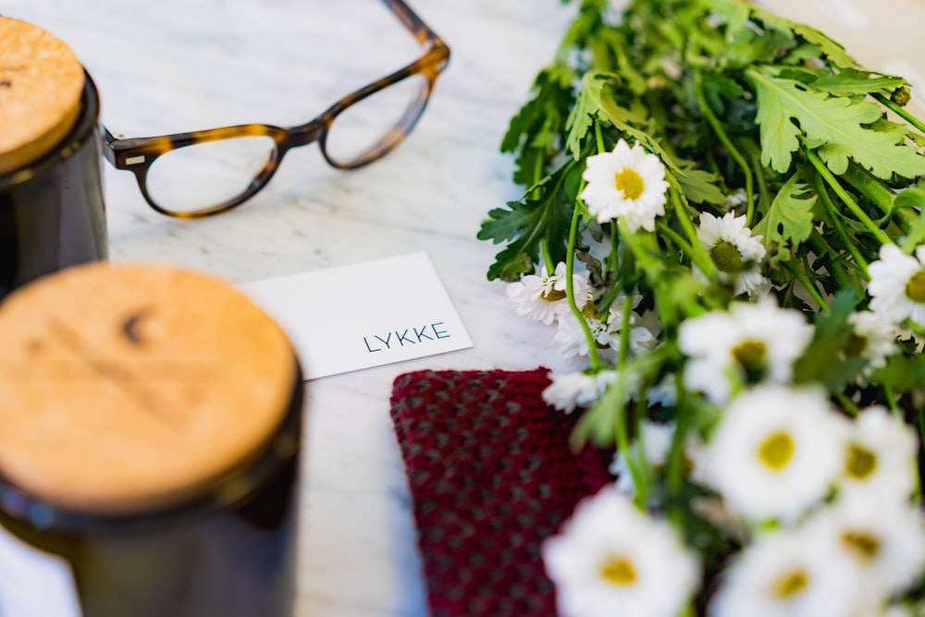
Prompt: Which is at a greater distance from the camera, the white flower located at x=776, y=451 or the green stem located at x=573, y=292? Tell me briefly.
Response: The green stem, I'd say.

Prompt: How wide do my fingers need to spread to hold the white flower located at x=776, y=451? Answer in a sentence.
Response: It's about 0.030 meters across.

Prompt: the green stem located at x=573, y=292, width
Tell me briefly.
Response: The green stem located at x=573, y=292: about 0.003 meters.

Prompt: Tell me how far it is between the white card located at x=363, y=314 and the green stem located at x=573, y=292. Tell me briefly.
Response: About 0.069 meters.

